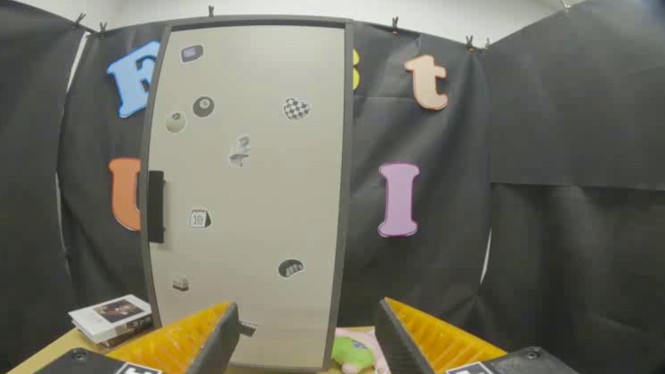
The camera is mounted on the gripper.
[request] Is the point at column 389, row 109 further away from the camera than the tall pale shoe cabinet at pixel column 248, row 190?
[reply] Yep.
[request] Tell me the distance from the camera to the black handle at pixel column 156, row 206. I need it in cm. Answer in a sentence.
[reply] From the viewpoint of this photo, the black handle at pixel column 156, row 206 is 47.3 cm away.
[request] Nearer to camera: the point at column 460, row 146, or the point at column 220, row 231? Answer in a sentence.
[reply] Of the point at column 460, row 146 and the point at column 220, row 231, the shallower in depth is the point at column 220, row 231.
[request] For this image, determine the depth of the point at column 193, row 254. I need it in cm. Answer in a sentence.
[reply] The camera's distance to the point at column 193, row 254 comes out to 49.2 cm.
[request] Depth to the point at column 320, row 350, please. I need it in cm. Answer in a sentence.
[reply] In this image, the depth of the point at column 320, row 350 is roughly 53.4 cm.
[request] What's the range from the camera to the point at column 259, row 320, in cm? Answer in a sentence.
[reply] From the lens, the point at column 259, row 320 is about 51.4 cm away.
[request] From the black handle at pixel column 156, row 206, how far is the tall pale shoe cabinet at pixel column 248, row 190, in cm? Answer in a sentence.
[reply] Going straight from the black handle at pixel column 156, row 206 to the tall pale shoe cabinet at pixel column 248, row 190 covers 19.0 cm.
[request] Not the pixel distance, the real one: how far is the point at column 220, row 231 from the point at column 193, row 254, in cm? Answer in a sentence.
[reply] The vector from the point at column 220, row 231 to the point at column 193, row 254 has a length of 8.0 cm.
